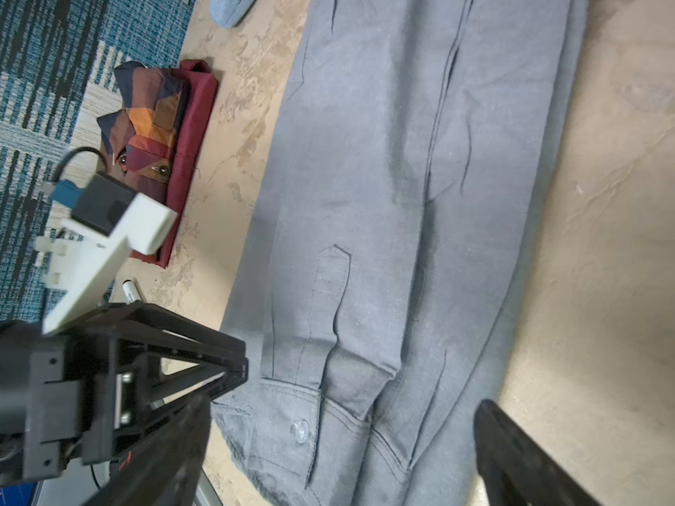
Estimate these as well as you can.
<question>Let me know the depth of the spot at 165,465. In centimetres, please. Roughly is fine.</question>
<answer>7 centimetres</answer>
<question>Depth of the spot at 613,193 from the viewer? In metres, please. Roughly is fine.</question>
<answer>0.14 metres</answer>
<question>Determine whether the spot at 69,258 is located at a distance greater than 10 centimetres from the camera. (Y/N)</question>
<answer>Y</answer>
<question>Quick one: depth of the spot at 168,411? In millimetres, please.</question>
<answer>193 millimetres</answer>
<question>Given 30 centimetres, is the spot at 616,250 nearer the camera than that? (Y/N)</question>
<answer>Y</answer>
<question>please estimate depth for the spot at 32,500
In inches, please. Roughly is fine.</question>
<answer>27 inches</answer>
